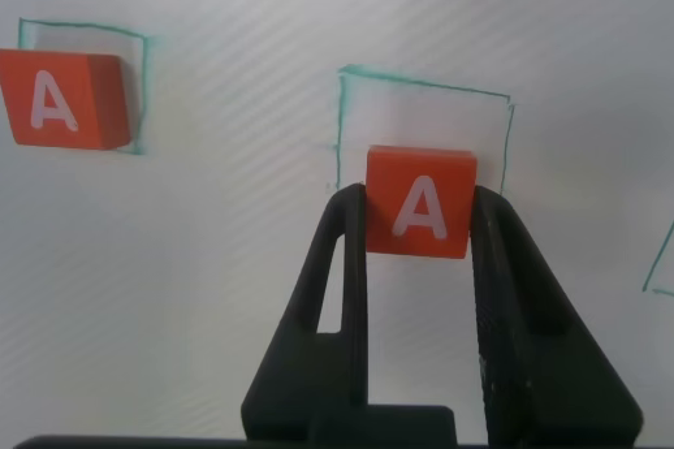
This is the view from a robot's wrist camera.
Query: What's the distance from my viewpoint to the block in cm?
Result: 11.4 cm
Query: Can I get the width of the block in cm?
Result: 2.8 cm
